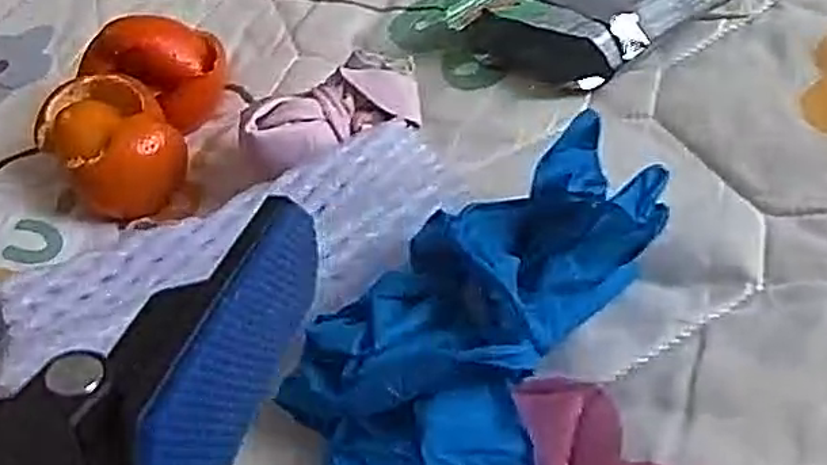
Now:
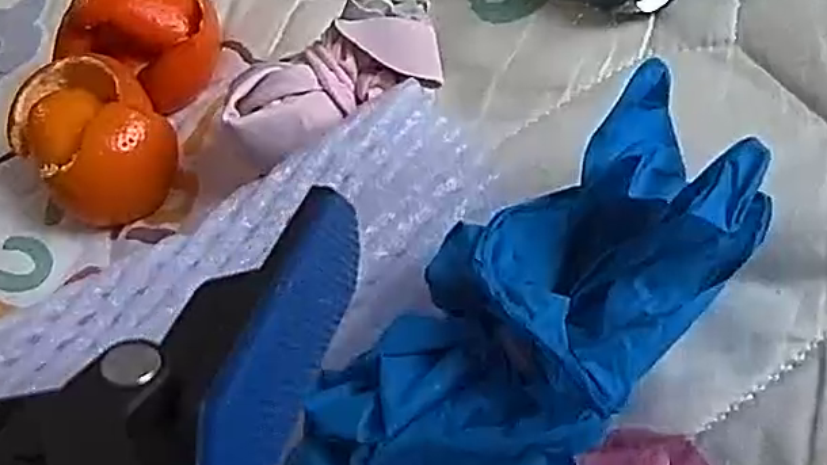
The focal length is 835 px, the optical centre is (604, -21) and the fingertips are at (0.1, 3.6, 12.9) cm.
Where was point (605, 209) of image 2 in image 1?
[546, 210]
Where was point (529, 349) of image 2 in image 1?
[485, 300]
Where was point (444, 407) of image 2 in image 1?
[418, 337]
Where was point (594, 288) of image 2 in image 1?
[536, 260]
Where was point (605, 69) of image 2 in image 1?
[549, 129]
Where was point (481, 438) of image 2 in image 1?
[450, 354]
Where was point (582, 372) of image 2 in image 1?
[525, 314]
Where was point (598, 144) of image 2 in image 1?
[543, 165]
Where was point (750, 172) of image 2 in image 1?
[654, 185]
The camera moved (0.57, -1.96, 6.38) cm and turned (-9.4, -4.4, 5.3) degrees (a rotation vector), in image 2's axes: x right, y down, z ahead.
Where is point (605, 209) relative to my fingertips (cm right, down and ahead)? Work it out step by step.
In image 1: (546, 210)
Lens distortion: small
With the camera's turn undone = (546, 210) rotated by (9.4, 4.4, -5.3) degrees = (626, 69)
Parallax in y = 69 − 209 = -140 px
Pixels from centre = 69 − (-21) = 90 px
Depth = (focal length × move down − pixels from centre × move ahead) / parallax = (835 × (-1.96) − 90 × 6.38) / (-140) = (-1636.6 − 574.2) / (-140) = -2210.8 / (-140) = 15.8 cm
Right of the camera = (x − centre x) × depth / focal length = (605 − 604) × 15.8 / 835 = 0.0 cm
Down from the camera = (y − centre y) × depth / focal length = (209 − (-21)) × 15.8 / 835 = 4.4 cm
Offset = (right, down, depth) − fingertips = (0.0, 4.4, 15.8) − (0.1, 3.6, 12.9) = (-0.1, 0.8, 2.9) cm
If I closed now, would that point be between the fingertips? no
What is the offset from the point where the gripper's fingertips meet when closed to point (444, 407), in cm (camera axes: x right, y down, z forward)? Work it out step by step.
In image 1: (418, 337)
Lens distortion: large, but it mostly cancels out here
With the camera's turn undone = (418, 337) rotated by (9.4, 4.4, -5.3) degrees = (518, 193)
Parallax in y = 193 − 407 = -214 px
Pixels from centre = 193 − (-21) = 214 px
Depth = (focal length × move down − pixels from centre × move ahead) / parallax = (835 × (-1.96) − 214 × 6.38) / (-214) = (-1636.6 − 1365.32) / (-214) = -3001.92 / (-214) = 14.0 cm
Right of the camera ≈ -3.0 cm
Down from the camera ≈ 8.0 cm
Offset = (right, down, depth) − fingertips = (-3.0, 8.0, 14.0) − (0.1, 3.6, 12.9) = (-3.1, 4.4, 1.1) cm
If I closed now, would that point be between the fingertips? no
